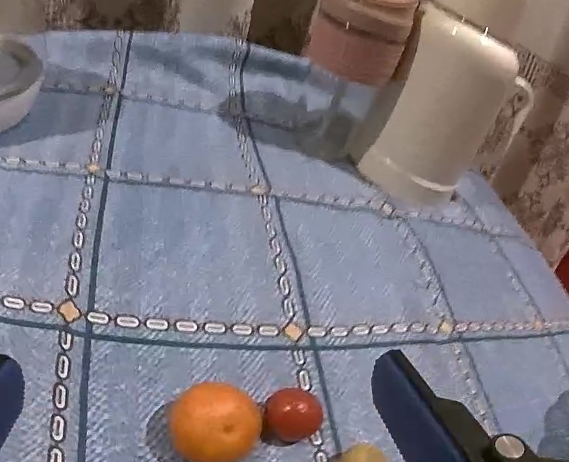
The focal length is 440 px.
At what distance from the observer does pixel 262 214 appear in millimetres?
318

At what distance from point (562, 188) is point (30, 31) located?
92.9 centimetres

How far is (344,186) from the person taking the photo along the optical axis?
395mm

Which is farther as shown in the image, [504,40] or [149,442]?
[504,40]

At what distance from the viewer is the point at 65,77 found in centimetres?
37.4

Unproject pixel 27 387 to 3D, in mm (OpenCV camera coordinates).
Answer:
(-116, 74, 167)

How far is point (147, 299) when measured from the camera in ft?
0.76

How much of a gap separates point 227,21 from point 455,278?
1.120 ft

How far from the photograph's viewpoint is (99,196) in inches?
10.80

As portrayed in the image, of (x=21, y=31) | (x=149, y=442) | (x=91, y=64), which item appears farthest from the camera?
(x=91, y=64)

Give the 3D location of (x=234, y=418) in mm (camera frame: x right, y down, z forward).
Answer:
(-18, 77, 167)

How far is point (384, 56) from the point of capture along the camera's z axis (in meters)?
0.35

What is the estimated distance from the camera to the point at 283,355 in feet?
0.78

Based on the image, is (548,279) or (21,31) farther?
(548,279)

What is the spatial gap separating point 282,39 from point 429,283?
371 millimetres

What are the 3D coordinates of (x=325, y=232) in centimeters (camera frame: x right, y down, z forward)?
(3.1, 0.1, 32.8)

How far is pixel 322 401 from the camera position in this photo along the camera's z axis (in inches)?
8.86

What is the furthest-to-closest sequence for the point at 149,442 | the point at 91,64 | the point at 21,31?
the point at 91,64
the point at 21,31
the point at 149,442

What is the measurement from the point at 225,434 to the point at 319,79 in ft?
1.07

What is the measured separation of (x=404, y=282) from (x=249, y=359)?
0.14m

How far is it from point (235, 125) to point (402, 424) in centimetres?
35.7

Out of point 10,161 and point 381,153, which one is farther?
point 381,153

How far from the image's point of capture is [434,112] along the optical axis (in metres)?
0.37
